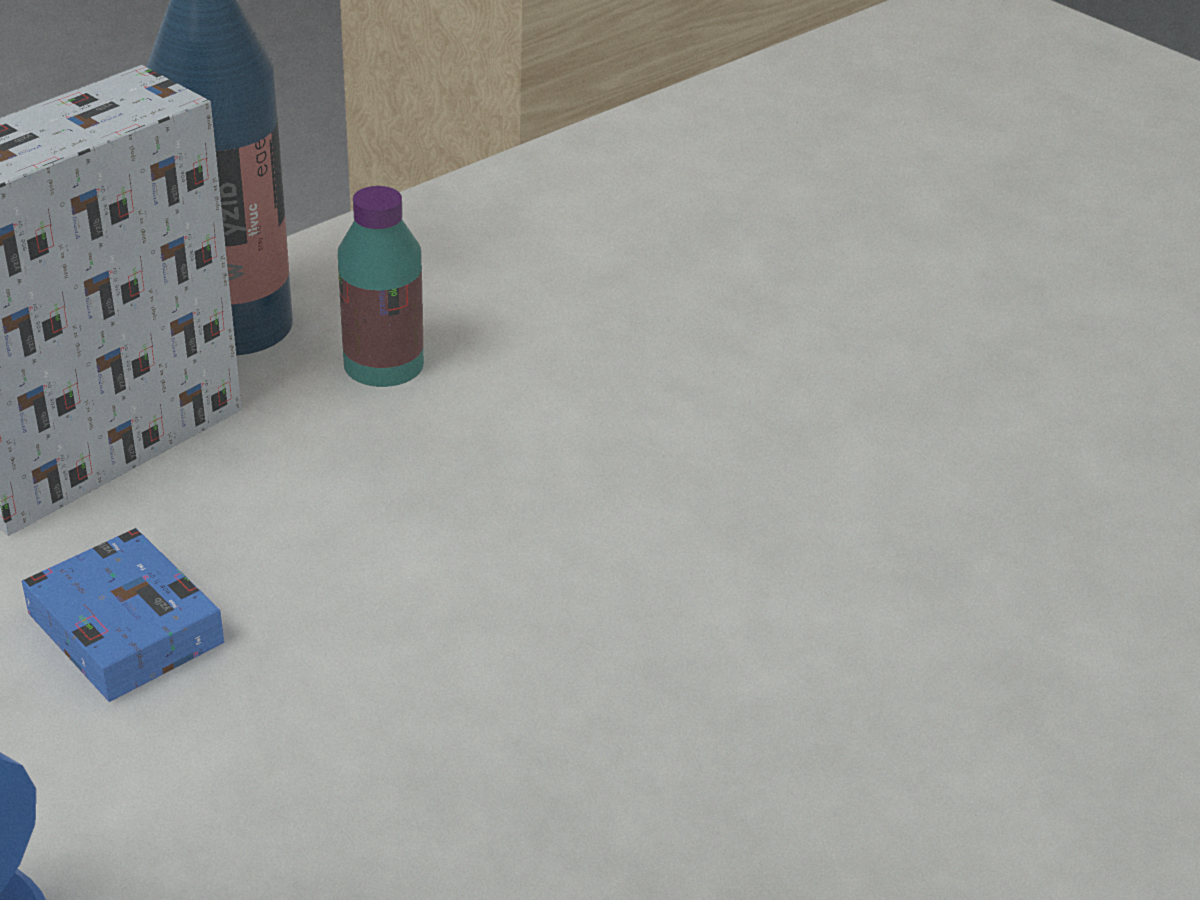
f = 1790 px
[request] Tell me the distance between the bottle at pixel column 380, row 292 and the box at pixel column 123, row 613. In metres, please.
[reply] Around 0.272 meters.
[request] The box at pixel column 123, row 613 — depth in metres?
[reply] Around 0.938 meters.
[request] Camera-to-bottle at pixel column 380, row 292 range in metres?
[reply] Around 1.104 meters.
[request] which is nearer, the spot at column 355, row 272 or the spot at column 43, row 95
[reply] The spot at column 355, row 272.
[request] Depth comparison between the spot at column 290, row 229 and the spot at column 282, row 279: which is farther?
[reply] The spot at column 290, row 229.
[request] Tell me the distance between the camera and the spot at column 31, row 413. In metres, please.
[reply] Around 0.991 meters.
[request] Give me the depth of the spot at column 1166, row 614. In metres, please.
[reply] Around 1.010 meters.
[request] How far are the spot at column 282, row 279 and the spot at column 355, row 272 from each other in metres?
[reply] Around 0.084 meters.
